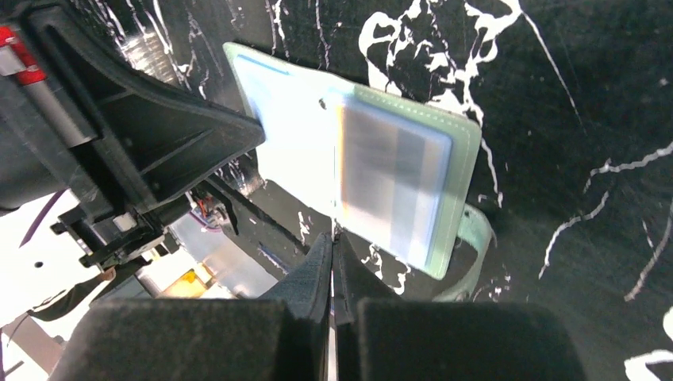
Distance of point (656, 247) from the lens (meters)? Reply in plain English.
Point (656, 247) appears at a camera distance of 0.109 meters.

Give me the depth of point (294, 161). [meters] Reply in plain English.
The camera sees point (294, 161) at a depth of 0.228 meters.

Guess how far point (498, 254) is from the lens. [meters] Reply in plain English.
In camera coordinates, point (498, 254) has a depth of 0.158 meters.

Determine whether point (324, 155) is located at a distance greater than 0.1 meters from the camera.
yes

Give me the direct distance from point (294, 161) to point (656, 247). [meters] Reply in plain English.
Going straight from point (294, 161) to point (656, 247) covers 0.181 meters.

Estimate depth: point (149, 113). [meters] Reply in plain English.
The estimated depth of point (149, 113) from the camera is 0.177 meters.

Straight-line distance, point (351, 149) to point (149, 113) (meters)? Reply in plain English.
The direct distance between point (351, 149) and point (149, 113) works out to 0.107 meters.

